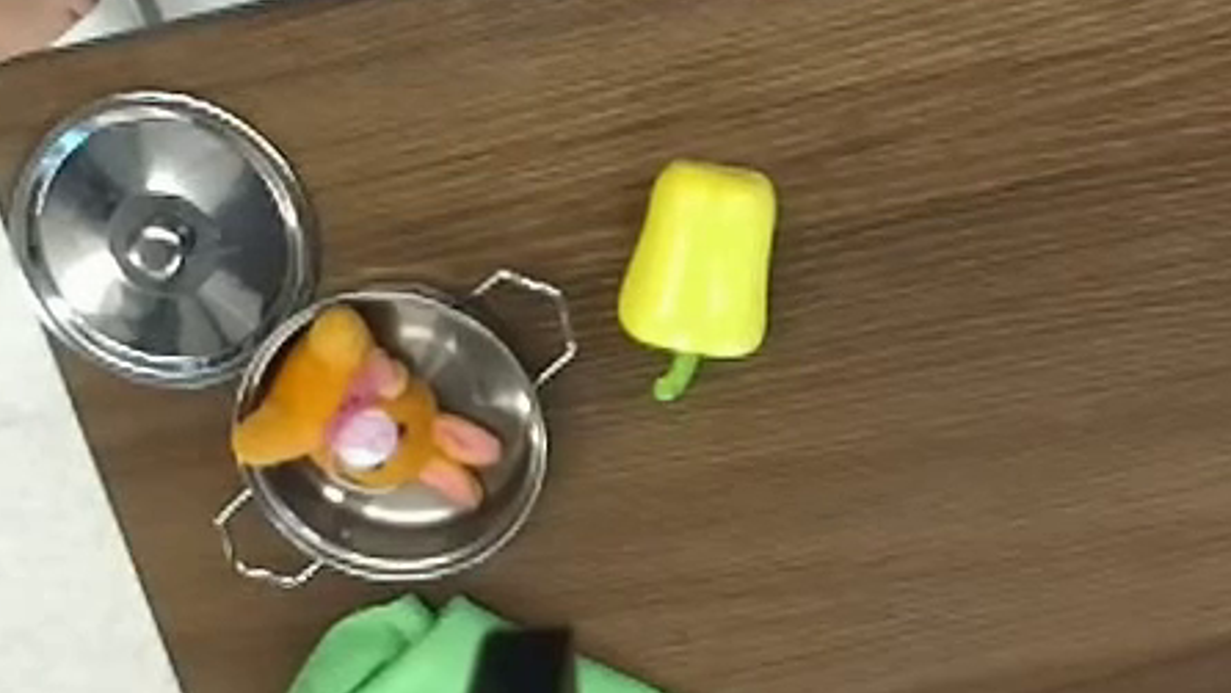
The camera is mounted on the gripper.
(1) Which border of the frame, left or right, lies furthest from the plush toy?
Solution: right
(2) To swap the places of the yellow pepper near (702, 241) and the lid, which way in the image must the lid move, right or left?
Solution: right
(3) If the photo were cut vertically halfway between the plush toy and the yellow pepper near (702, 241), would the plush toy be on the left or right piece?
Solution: left
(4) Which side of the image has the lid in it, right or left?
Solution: left
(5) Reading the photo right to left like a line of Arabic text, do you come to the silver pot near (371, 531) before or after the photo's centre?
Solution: after
